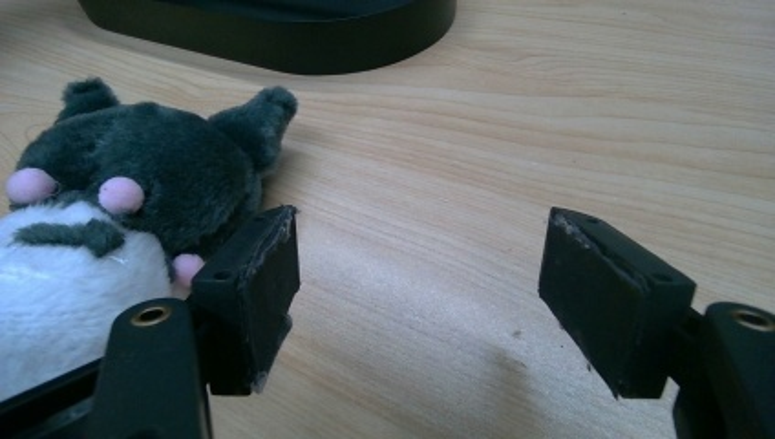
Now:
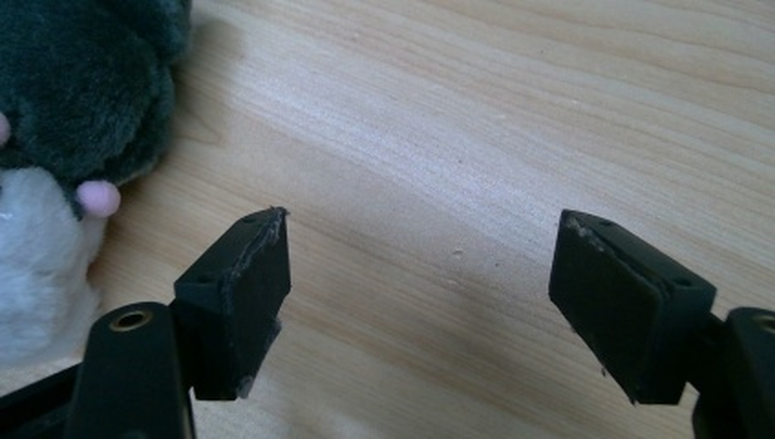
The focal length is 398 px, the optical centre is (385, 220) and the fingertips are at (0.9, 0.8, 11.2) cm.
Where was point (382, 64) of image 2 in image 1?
[433, 177]
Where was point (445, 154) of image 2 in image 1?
[495, 244]
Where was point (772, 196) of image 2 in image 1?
out of view
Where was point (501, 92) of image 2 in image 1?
[542, 193]
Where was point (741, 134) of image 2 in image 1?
out of view
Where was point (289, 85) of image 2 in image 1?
[354, 194]
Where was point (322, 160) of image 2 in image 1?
[381, 251]
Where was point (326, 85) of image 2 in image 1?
[385, 193]
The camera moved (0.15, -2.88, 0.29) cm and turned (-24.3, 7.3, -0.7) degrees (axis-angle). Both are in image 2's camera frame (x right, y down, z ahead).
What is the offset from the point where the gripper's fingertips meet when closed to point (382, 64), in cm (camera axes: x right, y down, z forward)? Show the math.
Same point in image 1: (433, 177)
Lens distortion: small
Without the rotation = (433, 177) rotated by (24.3, -7.3, 0.7) degrees = (386, -13)
Parallax in y = -13 − 64 = -77 px
Pixels from centre = -13 − 220 = -233 px
Depth = (focal length × move down − pixels from centre × move ahead) ÷ parallax = (398 × (-2.88) − (-233) × 0.29) ÷ (-77) = (-1146.24 − (-67.57)) ÷ (-77) = -1078.67 ÷ (-77) = 14.0 cm
Right of the camera = (x − centre x) × depth ÷ focal length = (382 − 385) × 14.0 ÷ 398 = -0.1 cm
Down from the camera = (y − centre y) × depth ÷ focal length = (64 − 220) × 14.0 ÷ 398 = -5.5 cm
Offset = (right, down, depth) − fingertips = (-0.1, -5.5, 14.0) − (0.9, 0.8, 11.2) = (-1.0, -6.3, 2.8) cm
Would the fingertips close on that exact spot? no
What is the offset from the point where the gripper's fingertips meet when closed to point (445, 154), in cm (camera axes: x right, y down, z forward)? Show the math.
Same point in image 1: (495, 244)
Lens distortion: small
Without the rotation = (495, 244) rotated by (24.3, -7.3, 0.7) degrees = (447, 71)
Parallax in y = 71 − 154 = -83 px
Pixels from centre = 71 − 220 = -149 px
Depth = (focal length × move down − pixels from centre × move ahead) ÷ parallax = (398 × (-2.88) − (-149) × 0.29) ÷ (-83) = (-1146.24 − (-43.21)) ÷ (-83) = -1103.03 ÷ (-83) = 13.3 cm
Right of the camera = (x − centre x) × depth ÷ focal length = (445 − 385) × 13.3 ÷ 398 = 2.0 cm
Down from the camera = (y − centre y) × depth ÷ focal length = (154 − 220) × 13.3 ÷ 398 = -2.2 cm
Offset = (right, down, depth) − fingertips = (2.0, -2.2, 13.3) − (0.9, 0.8, 11.2) = (1.1, -3.0, 2.1) cm
Would the fingertips close on that exact spot? no
